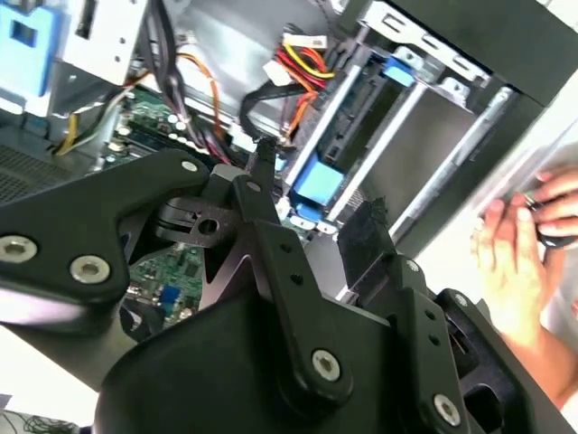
Input: The spot at pixel (51,160) is how far from the camera? Answer in mm.
Output: 341 mm
Input: Depth estimate for the spot at pixel (344,406), please. Answer in mm.
Output: 65 mm
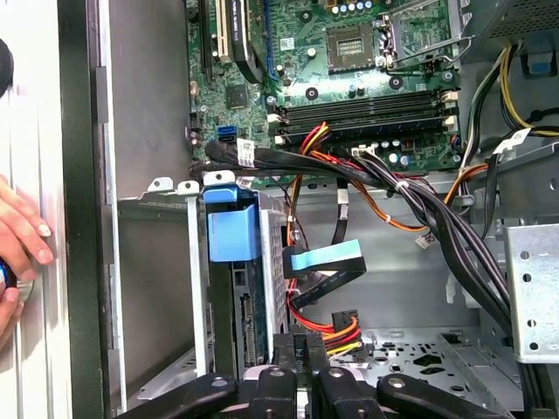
Input: The spot at pixel (38,107) is how far from the camera? Answer in mm.
Output: 393 mm
Input: Depth estimate for the spot at pixel (127,364), please. Answer in mm.
Output: 209 mm
